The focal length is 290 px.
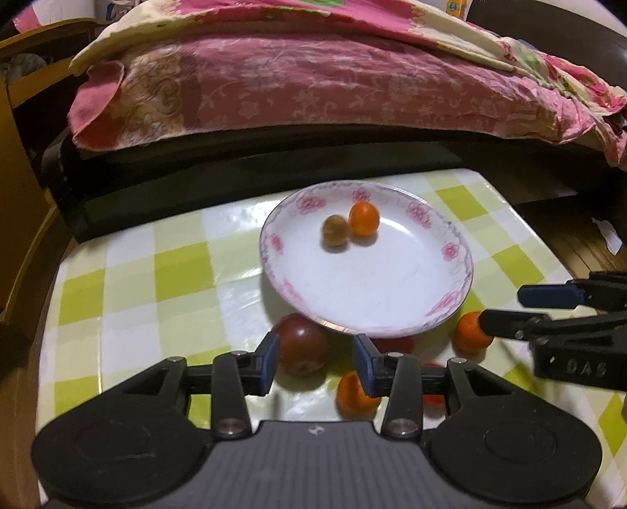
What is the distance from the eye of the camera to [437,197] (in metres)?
0.34

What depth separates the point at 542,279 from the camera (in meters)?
0.26

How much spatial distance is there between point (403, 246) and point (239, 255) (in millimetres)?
157

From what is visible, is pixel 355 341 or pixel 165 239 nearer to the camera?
pixel 355 341

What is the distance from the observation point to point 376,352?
119mm

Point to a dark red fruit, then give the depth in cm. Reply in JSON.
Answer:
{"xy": [303, 345], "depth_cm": 18.0}

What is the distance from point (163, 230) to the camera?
272 mm

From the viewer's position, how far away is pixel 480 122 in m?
0.34

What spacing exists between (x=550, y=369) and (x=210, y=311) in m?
0.24

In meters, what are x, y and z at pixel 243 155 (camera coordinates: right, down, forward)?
(-0.075, -0.121, 0.281)

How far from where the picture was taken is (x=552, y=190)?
53.5 centimetres

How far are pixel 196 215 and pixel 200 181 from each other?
0.04 metres

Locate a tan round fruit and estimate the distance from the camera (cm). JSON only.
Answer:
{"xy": [336, 230], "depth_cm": 26.4}

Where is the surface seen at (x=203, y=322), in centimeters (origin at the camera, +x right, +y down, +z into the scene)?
(-9.0, 4.1, 21.9)

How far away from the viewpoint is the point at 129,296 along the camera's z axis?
0.733 feet

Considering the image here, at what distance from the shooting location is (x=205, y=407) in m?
0.17

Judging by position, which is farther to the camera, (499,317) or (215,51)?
(215,51)

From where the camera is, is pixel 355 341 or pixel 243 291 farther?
pixel 243 291

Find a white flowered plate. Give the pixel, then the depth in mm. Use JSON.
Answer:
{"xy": [392, 298], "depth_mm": 237}

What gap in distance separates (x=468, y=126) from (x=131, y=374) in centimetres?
48.9
